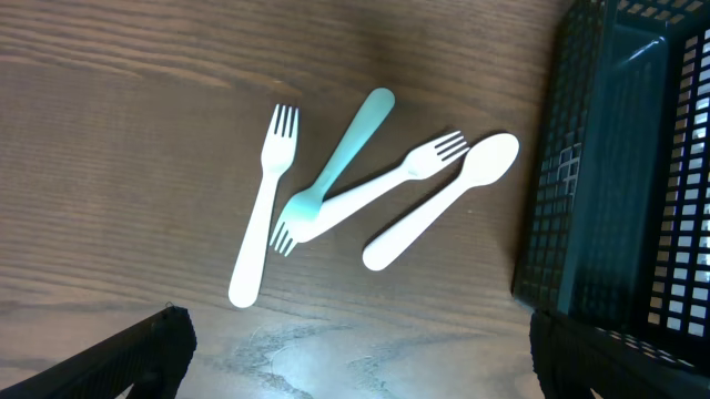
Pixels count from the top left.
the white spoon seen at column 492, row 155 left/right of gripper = Right
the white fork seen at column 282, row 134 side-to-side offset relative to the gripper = Left 6 centimeters
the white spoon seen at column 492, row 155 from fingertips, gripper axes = Right 11 centimeters / down 3 centimeters / forward 22 centimeters
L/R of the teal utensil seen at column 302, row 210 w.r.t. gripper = Left
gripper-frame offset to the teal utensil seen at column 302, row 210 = Left 4 centimeters / down 6 centimeters / forward 18 centimeters
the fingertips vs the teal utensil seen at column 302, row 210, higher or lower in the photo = Lower
